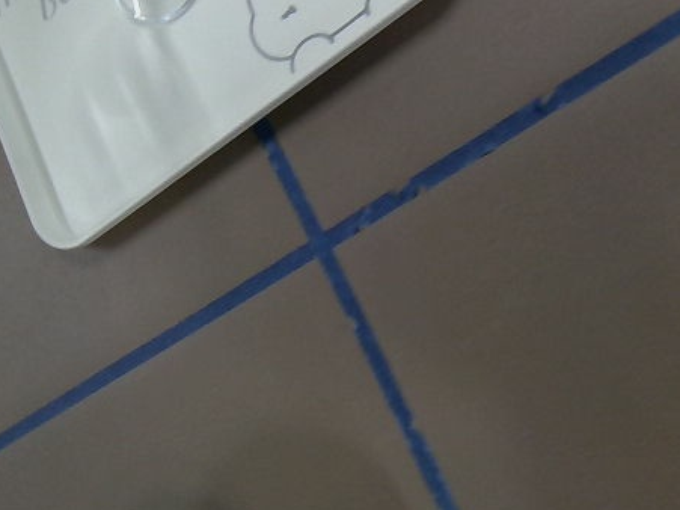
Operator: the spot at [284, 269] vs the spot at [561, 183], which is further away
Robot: Looks like the spot at [284, 269].
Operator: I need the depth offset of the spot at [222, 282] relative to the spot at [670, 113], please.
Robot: 4 inches more distance.
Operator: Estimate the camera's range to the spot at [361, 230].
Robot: Close to 14 inches.
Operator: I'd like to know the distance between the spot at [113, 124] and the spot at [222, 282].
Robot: Somewhere around 5 inches.
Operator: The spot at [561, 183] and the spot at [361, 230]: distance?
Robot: Close to 4 inches.
